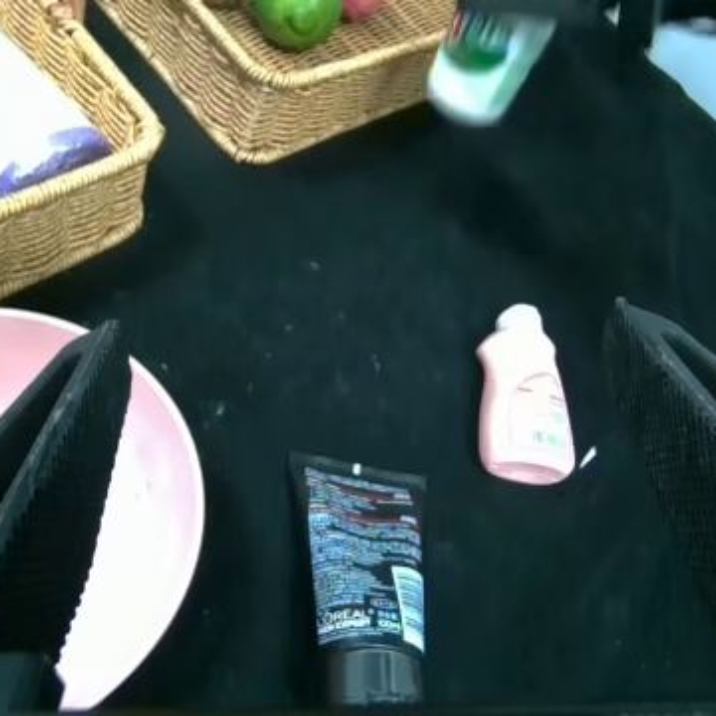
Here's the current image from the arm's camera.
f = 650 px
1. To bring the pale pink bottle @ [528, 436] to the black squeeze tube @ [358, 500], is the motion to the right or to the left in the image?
Left.
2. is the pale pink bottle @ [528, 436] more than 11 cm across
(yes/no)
No.
